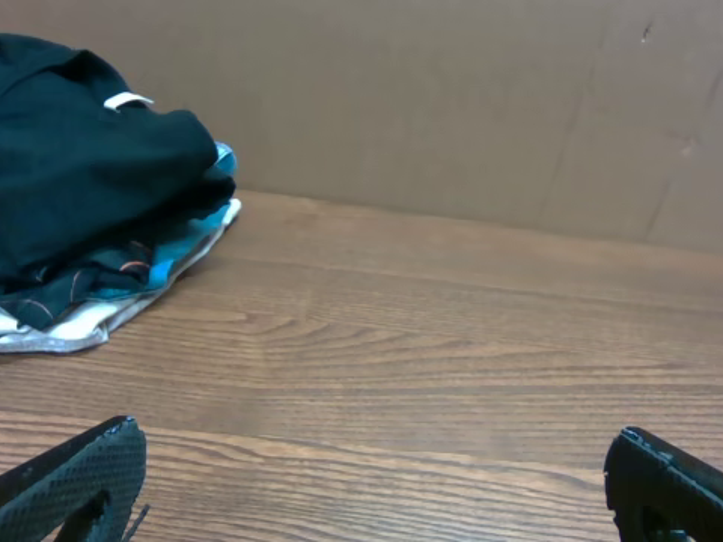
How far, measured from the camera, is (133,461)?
93 mm

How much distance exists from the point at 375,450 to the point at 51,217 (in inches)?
9.80

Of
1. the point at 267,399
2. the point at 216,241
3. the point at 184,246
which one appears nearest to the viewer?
the point at 267,399

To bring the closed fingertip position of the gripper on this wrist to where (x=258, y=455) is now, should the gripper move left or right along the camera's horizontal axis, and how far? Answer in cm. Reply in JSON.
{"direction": "left", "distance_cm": 6.3}

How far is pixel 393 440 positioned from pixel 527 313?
206 mm

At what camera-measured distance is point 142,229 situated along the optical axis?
35.9 centimetres

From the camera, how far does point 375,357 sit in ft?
1.224

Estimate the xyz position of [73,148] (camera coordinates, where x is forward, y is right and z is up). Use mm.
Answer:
(331, -192, 82)

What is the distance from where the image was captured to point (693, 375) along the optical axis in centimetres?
39.6

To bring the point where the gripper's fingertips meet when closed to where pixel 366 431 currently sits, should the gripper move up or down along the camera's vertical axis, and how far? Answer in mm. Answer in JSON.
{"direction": "down", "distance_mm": 68}

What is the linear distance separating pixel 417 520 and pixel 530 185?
0.448 meters

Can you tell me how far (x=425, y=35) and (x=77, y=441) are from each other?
1.737 ft

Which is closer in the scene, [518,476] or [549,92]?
[518,476]

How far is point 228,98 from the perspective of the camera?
56.3cm

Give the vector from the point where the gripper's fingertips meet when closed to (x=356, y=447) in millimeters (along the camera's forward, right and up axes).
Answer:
(204, -6, -74)

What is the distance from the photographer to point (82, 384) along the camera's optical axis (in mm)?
319

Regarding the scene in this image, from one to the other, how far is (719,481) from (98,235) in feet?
1.153

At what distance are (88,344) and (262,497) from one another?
0.560 ft

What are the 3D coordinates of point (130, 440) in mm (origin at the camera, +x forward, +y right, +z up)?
(93, -43, -32)

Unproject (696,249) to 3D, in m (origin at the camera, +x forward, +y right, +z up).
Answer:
(0.628, 0.445, 0.029)

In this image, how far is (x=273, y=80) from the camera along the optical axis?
55.0cm

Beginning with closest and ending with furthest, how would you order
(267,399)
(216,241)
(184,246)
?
(267,399)
(184,246)
(216,241)

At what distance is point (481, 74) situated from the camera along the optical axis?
0.533 meters

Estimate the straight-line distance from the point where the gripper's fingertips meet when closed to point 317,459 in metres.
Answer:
0.211

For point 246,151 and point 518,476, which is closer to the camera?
point 518,476

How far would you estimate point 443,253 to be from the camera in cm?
53.5
